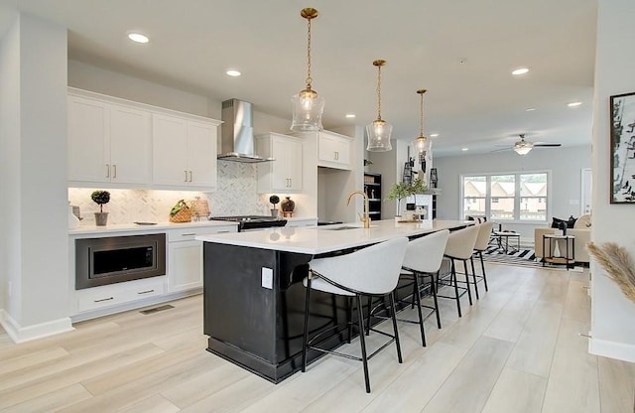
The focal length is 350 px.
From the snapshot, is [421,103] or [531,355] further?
[421,103]

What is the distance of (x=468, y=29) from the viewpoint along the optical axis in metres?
3.03

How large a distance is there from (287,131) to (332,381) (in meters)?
4.92

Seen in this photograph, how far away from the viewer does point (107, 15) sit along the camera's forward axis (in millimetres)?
2822

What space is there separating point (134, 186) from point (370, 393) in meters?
3.28

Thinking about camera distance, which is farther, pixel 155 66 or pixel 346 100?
pixel 346 100

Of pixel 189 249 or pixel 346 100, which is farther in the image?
pixel 346 100

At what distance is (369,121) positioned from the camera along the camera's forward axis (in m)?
6.51

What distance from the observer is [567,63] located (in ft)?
12.3

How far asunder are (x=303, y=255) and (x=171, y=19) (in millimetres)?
2265

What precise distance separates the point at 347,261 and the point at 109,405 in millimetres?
1560

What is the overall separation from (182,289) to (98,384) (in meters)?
1.89

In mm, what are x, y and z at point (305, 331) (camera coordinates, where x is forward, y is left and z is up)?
(2289, 82, -821)

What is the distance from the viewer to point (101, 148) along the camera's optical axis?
357 centimetres

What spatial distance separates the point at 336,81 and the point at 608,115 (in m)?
2.79

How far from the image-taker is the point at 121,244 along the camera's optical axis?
3477 mm

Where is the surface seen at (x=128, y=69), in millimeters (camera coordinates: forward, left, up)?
(3977, 2164, 1562)

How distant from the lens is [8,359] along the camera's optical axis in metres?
2.50

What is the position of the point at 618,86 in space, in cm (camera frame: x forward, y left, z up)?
(252, -218, 87)

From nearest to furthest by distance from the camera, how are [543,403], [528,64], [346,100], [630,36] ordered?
[543,403] < [630,36] < [528,64] < [346,100]

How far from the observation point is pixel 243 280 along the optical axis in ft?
7.83

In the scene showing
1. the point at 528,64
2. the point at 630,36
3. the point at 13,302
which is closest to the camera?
the point at 630,36

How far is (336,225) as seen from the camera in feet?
12.6
